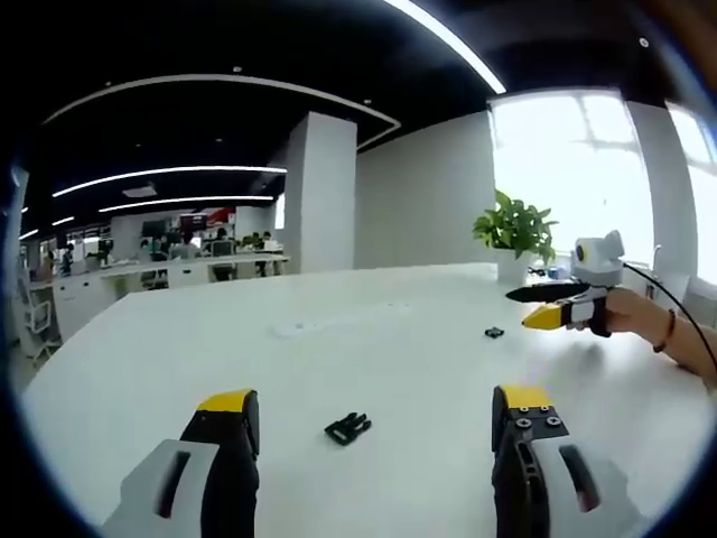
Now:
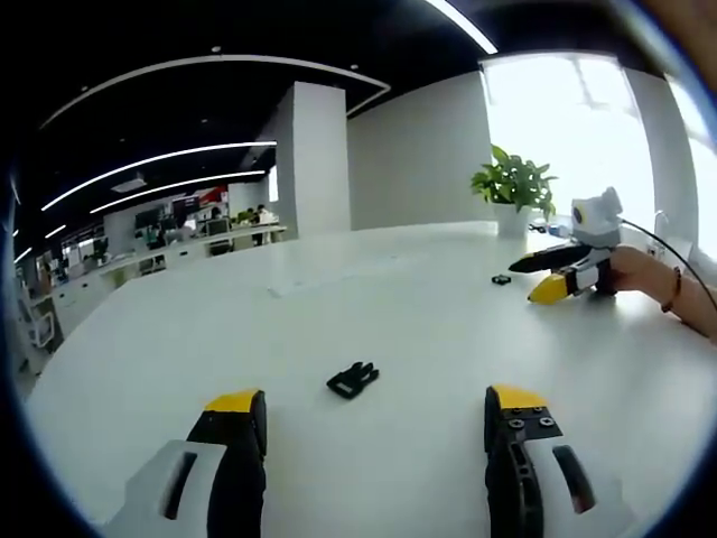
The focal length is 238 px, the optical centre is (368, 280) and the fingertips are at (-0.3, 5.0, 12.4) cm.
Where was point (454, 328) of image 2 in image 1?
[446, 382]
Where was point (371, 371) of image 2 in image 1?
[364, 421]
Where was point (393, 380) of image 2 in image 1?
[385, 429]
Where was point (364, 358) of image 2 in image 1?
[360, 408]
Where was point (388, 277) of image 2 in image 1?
[388, 328]
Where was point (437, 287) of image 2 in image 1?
[434, 340]
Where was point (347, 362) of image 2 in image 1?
[343, 412]
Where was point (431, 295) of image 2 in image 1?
[428, 348]
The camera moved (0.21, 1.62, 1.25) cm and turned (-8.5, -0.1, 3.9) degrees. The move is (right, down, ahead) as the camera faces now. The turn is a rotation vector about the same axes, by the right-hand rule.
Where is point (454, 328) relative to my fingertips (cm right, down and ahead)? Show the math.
Same point in image 1: (446, 382)
Lens distortion: small
Corrected for the turn = (446, 382) rotated by (8.5, 0.1, -3.9) degrees = (448, 337)
Shift in y = 337 − 328 = 9 px, too small to triangulate
Estimated depth ≈ 18.3 cm
Right of the camera ≈ 7.0 cm
Down from the camera ≈ 4.0 cm
Offset = (right, down, depth) − fingertips = (7.0, 4.0, 18.3) − (-0.3, 5.0, 12.4) = (7.3, -1.0, 5.9) cm
Between the fingers? no
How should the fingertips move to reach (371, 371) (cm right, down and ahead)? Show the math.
Same point in image 1: (364, 421)
Lens distortion: too large to triangulate
Estimated depth ≈ 13.5 cm
Right of the camera ≈ 0.2 cm
Down from the camera ≈ 5.5 cm
Offset = (right, down, depth) − fingertips = (0.2, 5.5, 13.5) − (-0.3, 5.0, 12.4) = (0.5, 0.5, 1.1) cm
Between the fingers? maybe
